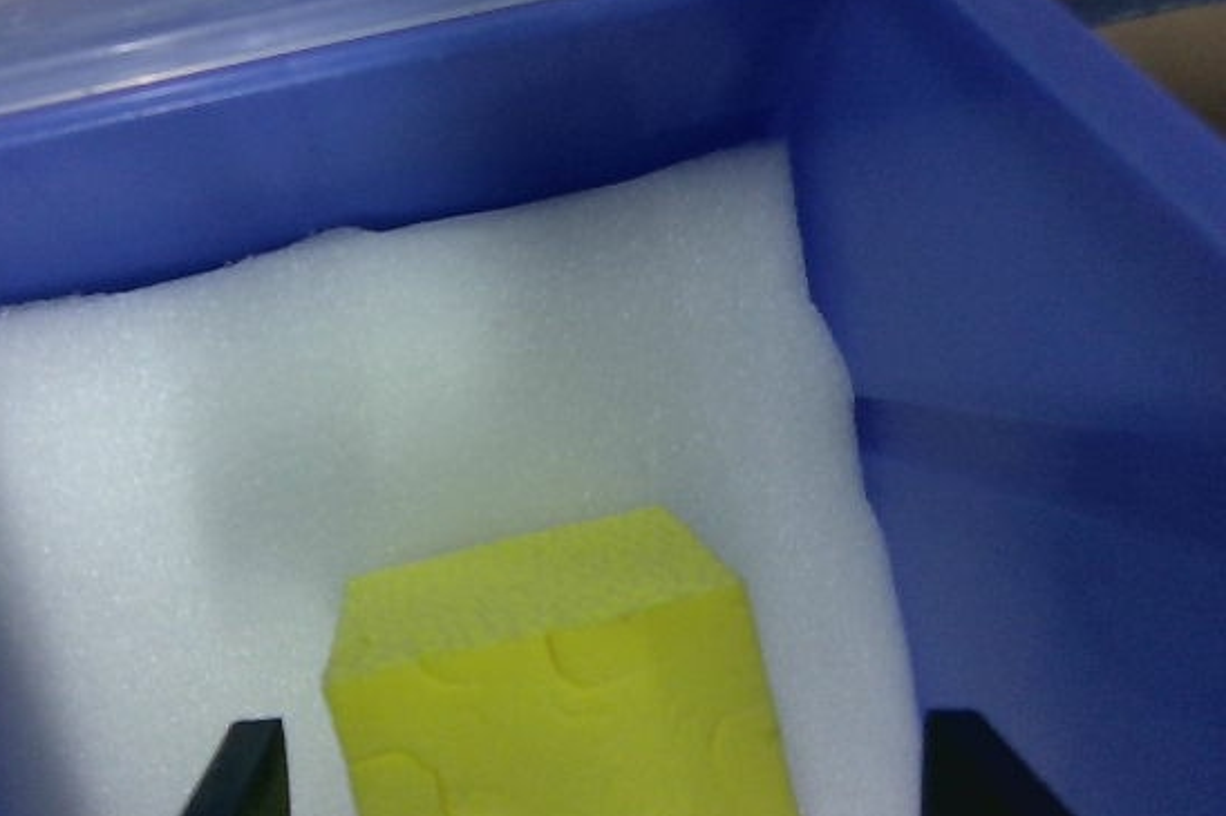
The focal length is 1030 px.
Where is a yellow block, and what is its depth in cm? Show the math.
Pixel: (569, 725)
Edges: (354, 793), (770, 695)
Apparent span = sqrt((770 - 354)**2 + (793 - 695)**2) = 427 px
True span ~ 5.4 cm
Depth = focal length * true span / apparent span = 1030 * 5.4 / 427 = 13.0 cm
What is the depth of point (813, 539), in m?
0.196
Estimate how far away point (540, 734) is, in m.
0.132
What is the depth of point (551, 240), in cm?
19.2
